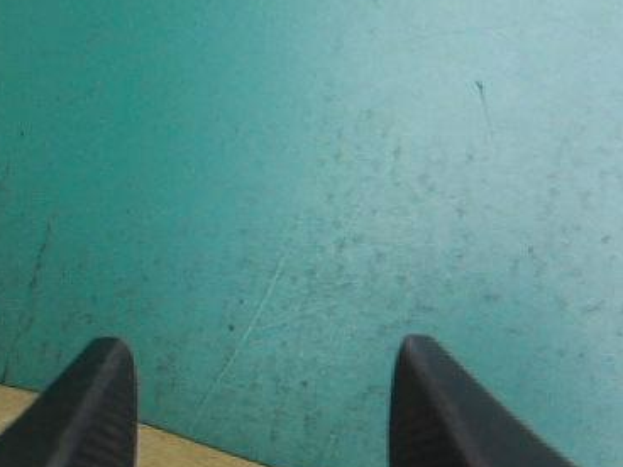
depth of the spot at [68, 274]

Depth: 30.5 cm.

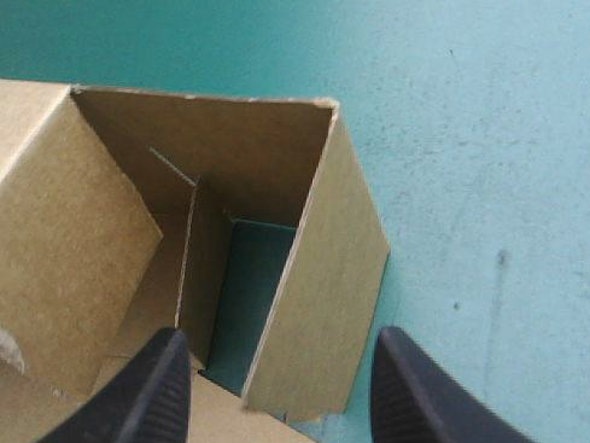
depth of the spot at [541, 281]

Depth: 33.8 cm.

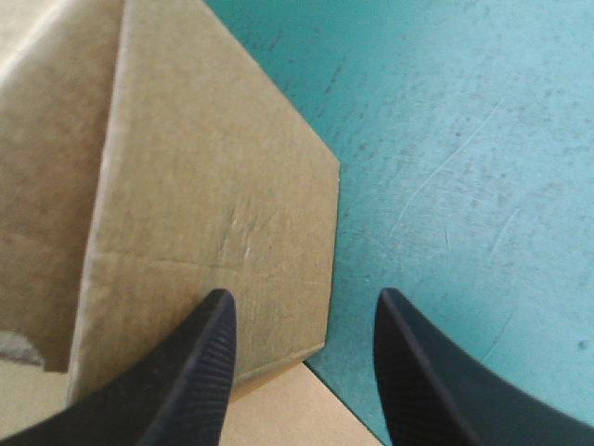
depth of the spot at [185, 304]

Depth: 11.6 cm.

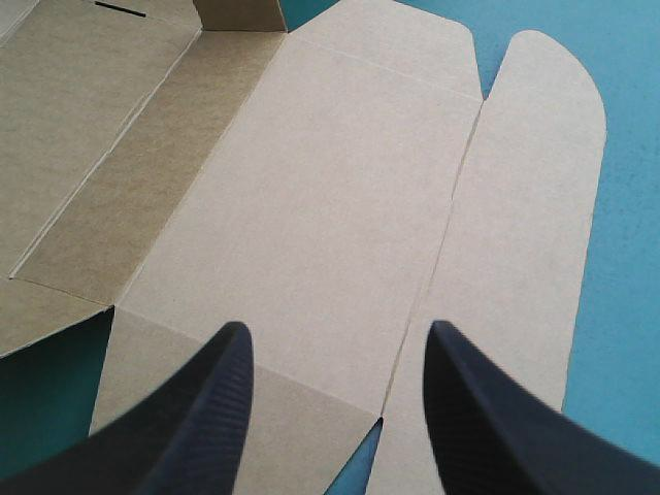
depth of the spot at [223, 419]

Depth: 9.6 cm.

